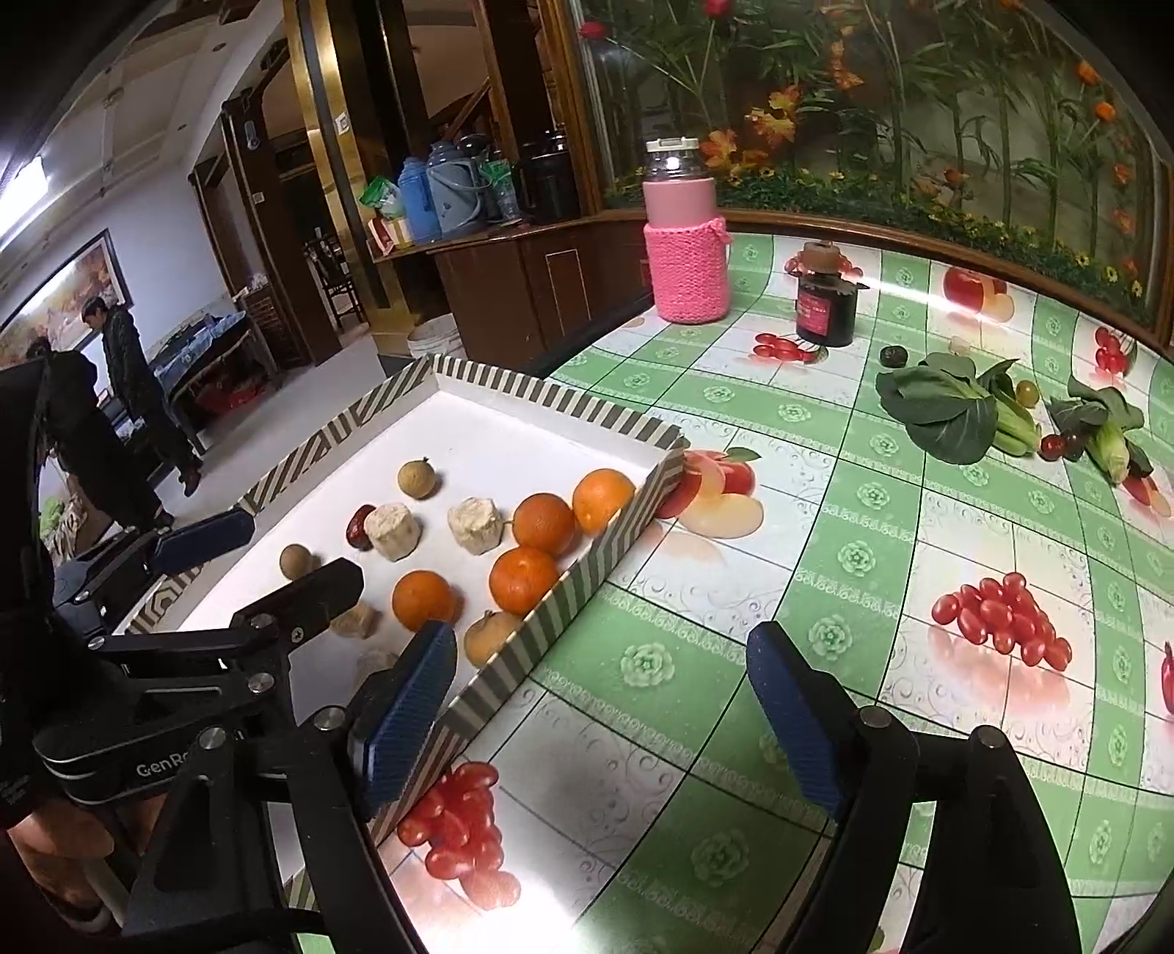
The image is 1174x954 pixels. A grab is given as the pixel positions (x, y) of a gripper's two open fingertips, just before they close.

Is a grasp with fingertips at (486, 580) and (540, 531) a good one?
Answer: No

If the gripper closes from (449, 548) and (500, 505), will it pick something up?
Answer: Yes

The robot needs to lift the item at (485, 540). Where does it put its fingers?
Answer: [[438, 547], [519, 510]]

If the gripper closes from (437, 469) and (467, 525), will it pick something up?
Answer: No

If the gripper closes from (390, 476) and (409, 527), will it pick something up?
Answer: No

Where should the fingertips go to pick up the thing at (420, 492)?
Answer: [[389, 484], [451, 495]]

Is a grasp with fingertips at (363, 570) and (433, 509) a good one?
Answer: Yes

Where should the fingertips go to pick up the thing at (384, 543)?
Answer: [[361, 559], [431, 511]]

